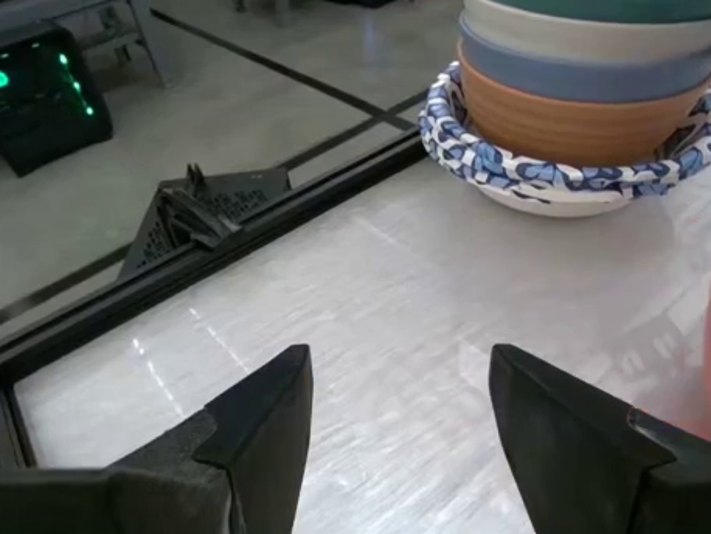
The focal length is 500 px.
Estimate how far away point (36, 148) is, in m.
1.81
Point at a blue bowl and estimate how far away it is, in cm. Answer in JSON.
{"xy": [558, 78], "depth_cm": 24.7}
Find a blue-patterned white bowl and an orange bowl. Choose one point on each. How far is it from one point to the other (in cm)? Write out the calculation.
Blue-patterned white bowl: at (537, 182), depth ≈ 26.6 cm
Orange bowl: at (578, 132), depth ≈ 25.8 cm
Offset across the image ≈ 3.1 cm
Depth offset = 26.6 - 25.8 = 0.8 cm
Total distance = √(offset across the image² + depth offset²) = √(3.1² + 0.8²) = 3.2 cm
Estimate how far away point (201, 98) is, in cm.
215.6
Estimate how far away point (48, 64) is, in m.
1.72
